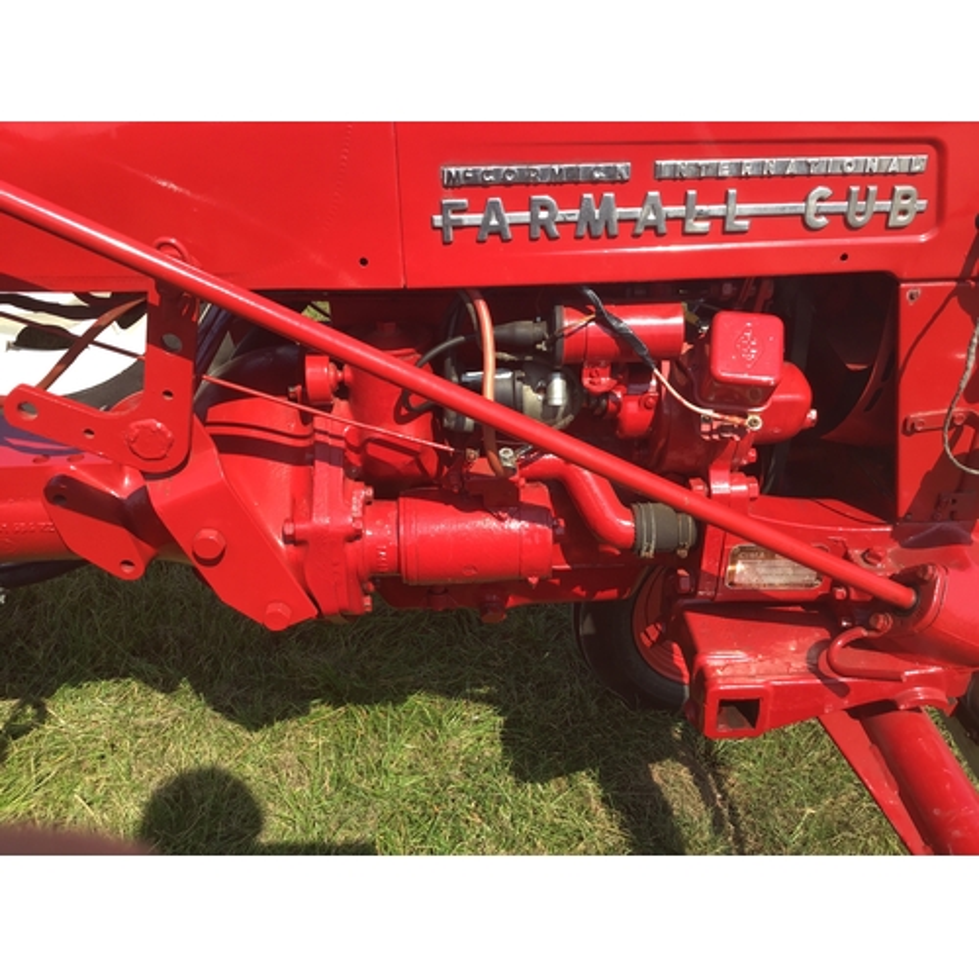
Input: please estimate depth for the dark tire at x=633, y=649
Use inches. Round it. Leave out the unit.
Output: 84
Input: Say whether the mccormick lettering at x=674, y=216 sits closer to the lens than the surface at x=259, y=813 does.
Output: Yes
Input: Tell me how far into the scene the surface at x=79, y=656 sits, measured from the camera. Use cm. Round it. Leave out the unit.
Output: 224
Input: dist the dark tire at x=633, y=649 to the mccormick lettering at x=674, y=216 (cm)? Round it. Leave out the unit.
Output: 91
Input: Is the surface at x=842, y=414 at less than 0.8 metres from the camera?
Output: No
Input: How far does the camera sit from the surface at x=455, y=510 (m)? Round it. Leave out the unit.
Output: 1.65
